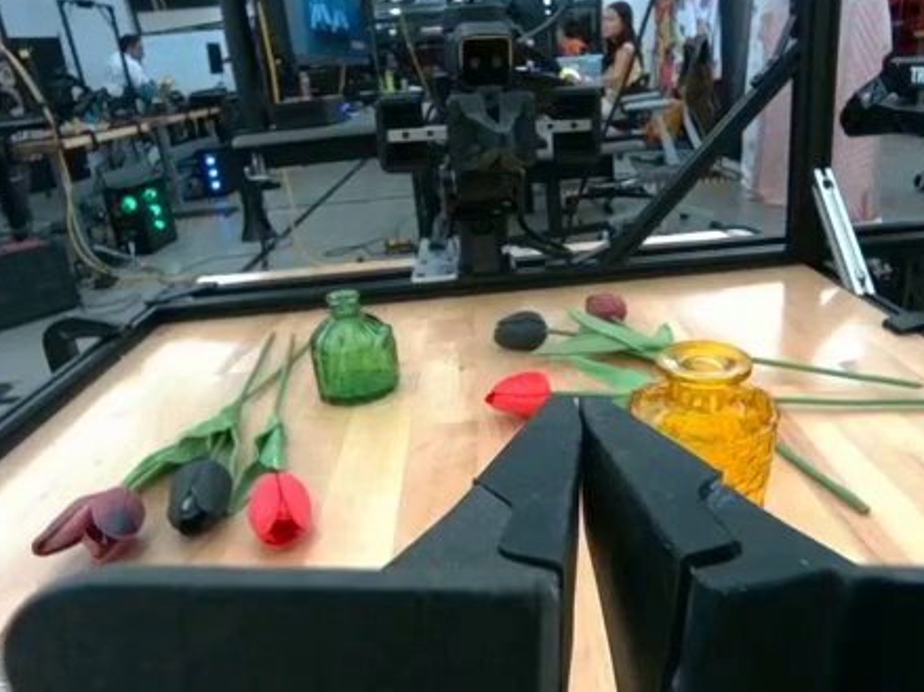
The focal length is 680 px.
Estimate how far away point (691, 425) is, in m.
0.320
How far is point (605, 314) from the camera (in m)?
0.626
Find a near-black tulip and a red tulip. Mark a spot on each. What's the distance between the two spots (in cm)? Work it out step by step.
Near-black tulip: pixel (201, 484), depth ~ 39.5 cm
Red tulip: pixel (280, 499), depth ~ 37.6 cm
Offset across the image ~ 5.3 cm
Depth offset = 39.5 - 37.6 = 1.9 cm
Straight-line distance = sqrt(offset across the image**2 + depth offset**2) = sqrt(5.3**2 + 1.9**2) = 5.6 cm
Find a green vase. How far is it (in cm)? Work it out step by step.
Position in the image: (354, 356)
Opposite edges: (354, 291), (354, 402)
Apparent span = 402 - 291 = 111 px
Real span ~ 8.9 cm
Distance from the camera = focal length * real span / apparent span = 680 * 8.9 / 111 = 54.5 cm
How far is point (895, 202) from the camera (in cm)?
431.3
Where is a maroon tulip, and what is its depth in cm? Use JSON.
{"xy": [607, 306], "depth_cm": 62.8}
